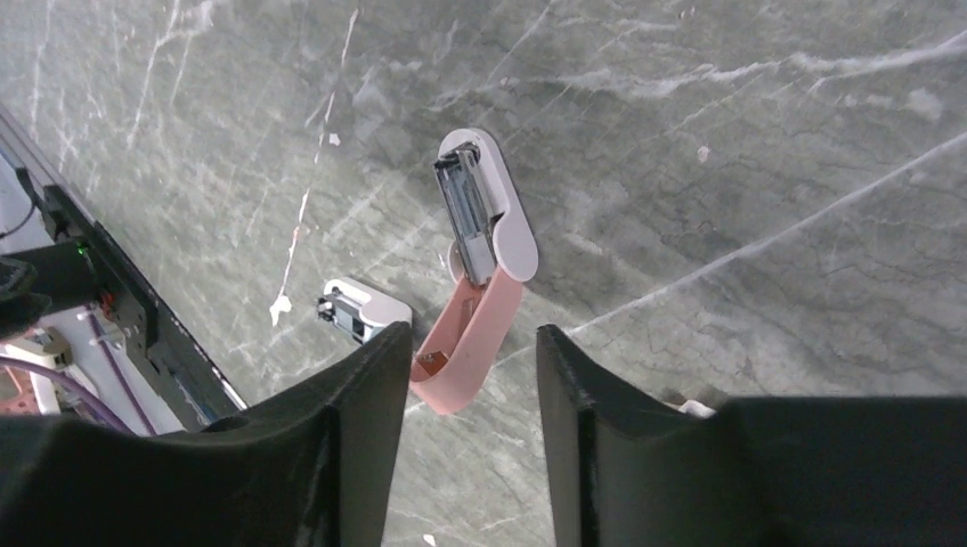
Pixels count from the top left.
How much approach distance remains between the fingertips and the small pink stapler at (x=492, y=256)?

46mm

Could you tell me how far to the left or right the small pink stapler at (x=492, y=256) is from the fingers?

right 5mm

